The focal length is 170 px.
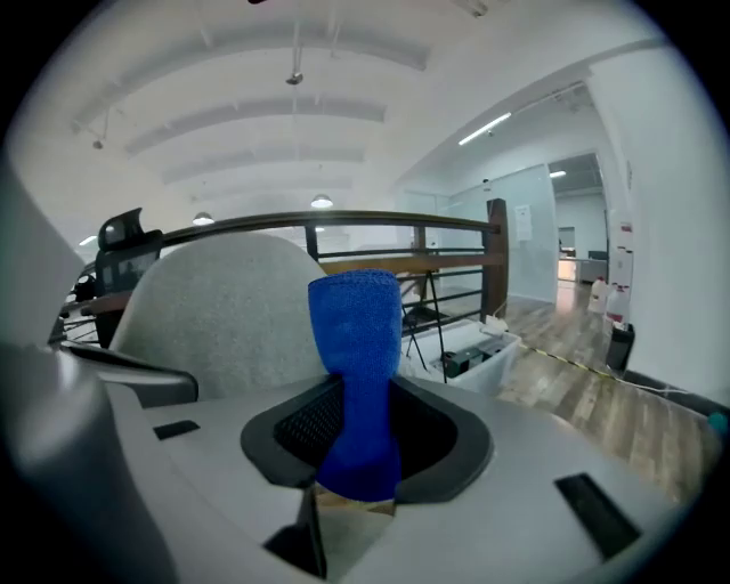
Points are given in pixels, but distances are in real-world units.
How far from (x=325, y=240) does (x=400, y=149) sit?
453.5 centimetres

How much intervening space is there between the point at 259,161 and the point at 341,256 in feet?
14.99

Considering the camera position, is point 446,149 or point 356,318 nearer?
point 356,318

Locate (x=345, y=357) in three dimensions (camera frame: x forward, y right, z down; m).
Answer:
(0.099, -0.013, 0.039)

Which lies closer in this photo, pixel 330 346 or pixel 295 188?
pixel 330 346

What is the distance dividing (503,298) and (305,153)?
4.84 meters

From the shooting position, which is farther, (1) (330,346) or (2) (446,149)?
(2) (446,149)

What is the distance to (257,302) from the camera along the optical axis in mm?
187

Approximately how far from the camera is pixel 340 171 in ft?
14.05

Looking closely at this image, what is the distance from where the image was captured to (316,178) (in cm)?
439.9

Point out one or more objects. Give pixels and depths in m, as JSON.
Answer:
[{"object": "blue cloth", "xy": [356, 332], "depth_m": 0.099}]

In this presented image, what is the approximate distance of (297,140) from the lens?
2969 mm

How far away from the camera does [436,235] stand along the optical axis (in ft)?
13.45

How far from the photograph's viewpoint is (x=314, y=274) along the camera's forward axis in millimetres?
202

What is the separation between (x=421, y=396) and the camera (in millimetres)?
74

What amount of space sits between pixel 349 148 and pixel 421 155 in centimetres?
243.7

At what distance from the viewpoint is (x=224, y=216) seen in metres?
4.76

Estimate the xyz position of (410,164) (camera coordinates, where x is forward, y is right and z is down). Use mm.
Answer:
(2291, 670, -1965)
